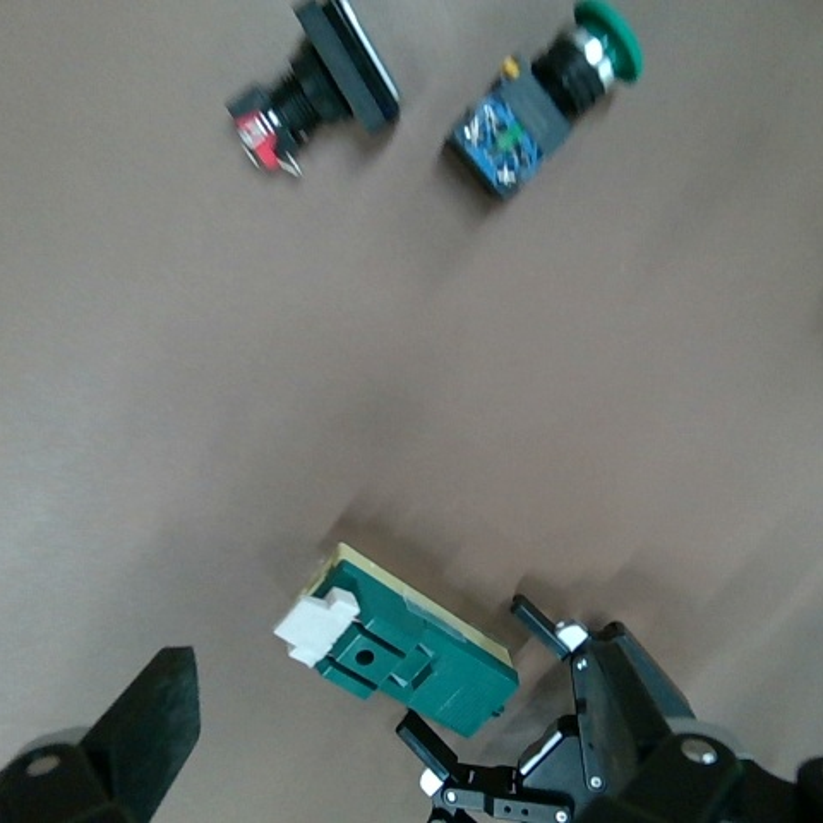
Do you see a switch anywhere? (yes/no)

Yes.

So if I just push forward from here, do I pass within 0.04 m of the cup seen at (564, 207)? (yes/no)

Can't see any cup.

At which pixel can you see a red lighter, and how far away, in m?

No red lighter visible.

